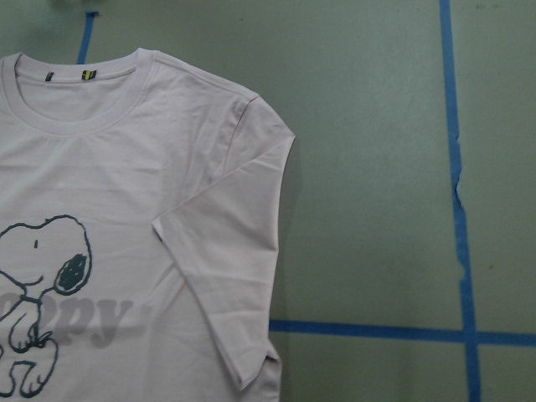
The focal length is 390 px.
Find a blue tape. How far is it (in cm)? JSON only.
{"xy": [461, 221], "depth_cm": 33.6}
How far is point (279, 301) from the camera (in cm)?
33.9
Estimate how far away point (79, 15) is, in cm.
46.7
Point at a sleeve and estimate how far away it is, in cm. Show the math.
Pixel: (219, 236)
Edge pixels: (160, 236), (277, 245)
Apparent span = √((277 − 160)² + (245 − 236)²) = 117 px
True span ≈ 11.4 cm
Depth = focal length × true span ÷ apparent span = 390 × 11.4 ÷ 117 = 38.0 cm
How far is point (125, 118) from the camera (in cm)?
41.6
